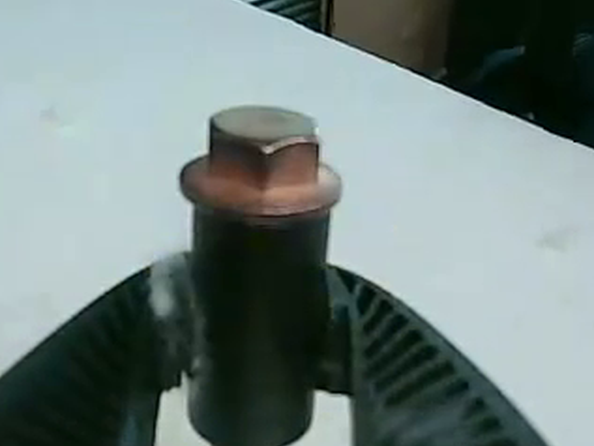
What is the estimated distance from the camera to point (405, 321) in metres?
0.116

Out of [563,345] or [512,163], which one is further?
[512,163]

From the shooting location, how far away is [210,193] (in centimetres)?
11.3

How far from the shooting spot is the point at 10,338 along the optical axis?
285 millimetres

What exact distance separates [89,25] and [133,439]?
1.395ft

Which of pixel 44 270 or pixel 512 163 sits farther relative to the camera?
pixel 512 163

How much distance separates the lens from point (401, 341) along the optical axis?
11.2 centimetres

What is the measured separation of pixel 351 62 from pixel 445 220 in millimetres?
159

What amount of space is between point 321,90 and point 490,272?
0.158m

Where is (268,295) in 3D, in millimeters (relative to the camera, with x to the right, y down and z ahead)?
(-4, 10, 116)

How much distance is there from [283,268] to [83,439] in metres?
0.034

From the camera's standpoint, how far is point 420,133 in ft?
1.499

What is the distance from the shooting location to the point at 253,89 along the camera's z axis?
0.459 meters

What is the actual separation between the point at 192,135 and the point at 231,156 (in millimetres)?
299

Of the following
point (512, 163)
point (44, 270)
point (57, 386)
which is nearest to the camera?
point (57, 386)

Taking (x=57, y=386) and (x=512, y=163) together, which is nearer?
(x=57, y=386)

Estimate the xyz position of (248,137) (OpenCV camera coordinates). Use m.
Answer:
(-0.006, -0.011, 0.111)

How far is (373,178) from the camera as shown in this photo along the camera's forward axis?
0.408m

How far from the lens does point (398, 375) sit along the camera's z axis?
105 millimetres

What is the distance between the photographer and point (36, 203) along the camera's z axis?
343 millimetres

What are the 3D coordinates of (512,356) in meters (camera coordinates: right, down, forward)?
(0.081, 0.050, 0.325)

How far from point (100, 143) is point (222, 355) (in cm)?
28.2

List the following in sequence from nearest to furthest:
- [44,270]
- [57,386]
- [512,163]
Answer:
1. [57,386]
2. [44,270]
3. [512,163]
